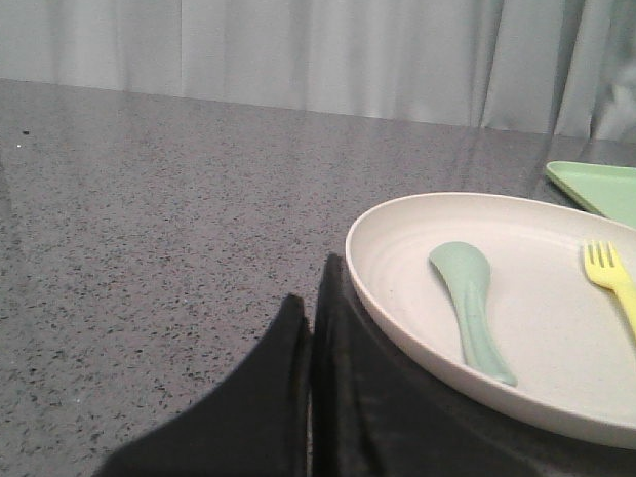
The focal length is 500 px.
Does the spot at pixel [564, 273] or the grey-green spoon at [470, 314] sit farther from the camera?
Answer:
The spot at pixel [564, 273]
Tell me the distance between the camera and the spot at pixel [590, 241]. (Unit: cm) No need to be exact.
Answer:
36 centimeters
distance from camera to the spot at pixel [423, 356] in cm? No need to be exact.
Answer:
22 centimeters
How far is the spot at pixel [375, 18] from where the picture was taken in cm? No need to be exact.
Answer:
69 centimeters
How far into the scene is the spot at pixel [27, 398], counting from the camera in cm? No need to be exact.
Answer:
20 centimeters
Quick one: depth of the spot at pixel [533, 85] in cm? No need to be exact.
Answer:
71 centimeters
